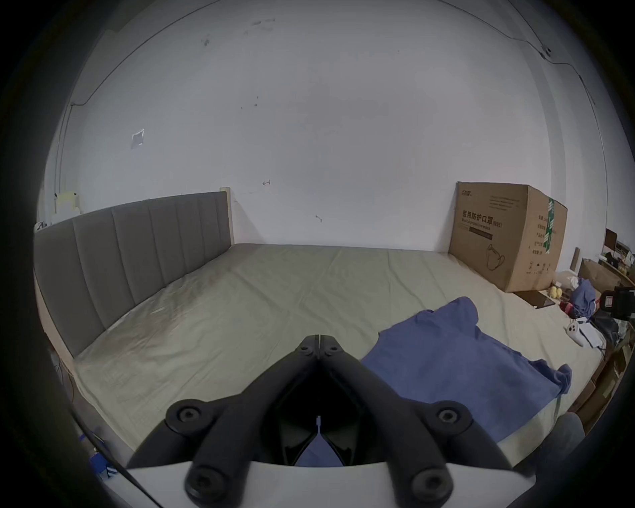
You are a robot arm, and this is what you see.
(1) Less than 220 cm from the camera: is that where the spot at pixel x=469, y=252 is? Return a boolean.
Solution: True
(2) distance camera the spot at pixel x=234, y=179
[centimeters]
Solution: The camera is 110.9 cm from the spot at pixel x=234, y=179.
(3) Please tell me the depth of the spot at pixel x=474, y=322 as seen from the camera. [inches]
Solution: Maybe 16.7 in.
